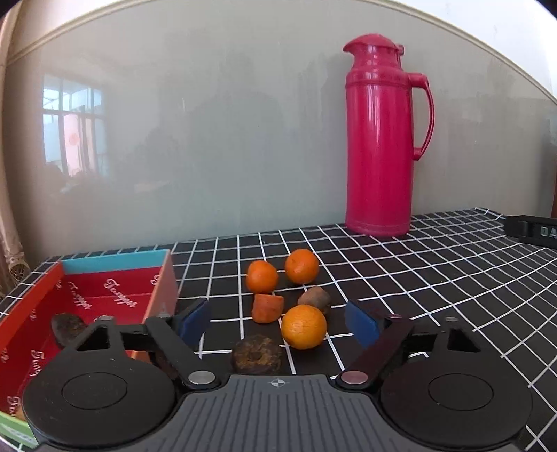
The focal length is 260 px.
Question: One person says the tall pink thermos jug at 382,151 is left of the dark brown fruit at 256,355 in the camera view; another says right. Which word did the mistaken person use: left or right?
Answer: left

Question: Would the tall pink thermos jug at 382,151 survive a crop that discards the left half of the image?
Answer: yes

Question: Scanning this photo from bottom to top, which do you reach first, the tall pink thermos jug at 382,151 or the dark brown fruit at 256,355?
Answer: the dark brown fruit

Question: Would the lens need a shorter focus distance for the dark brown fruit at 256,355 than for the tall pink thermos jug at 382,151?
Answer: yes

Question: Is it correct to say that the tall pink thermos jug at 382,151 sits farther from the camera than the dark brown fruit at 256,355?
Answer: yes

Question: Turn the image a quarter turn anticlockwise: which of the tall pink thermos jug at 382,151 or the orange at 304,324 is then nearer the right-hand edge?
Answer: the orange

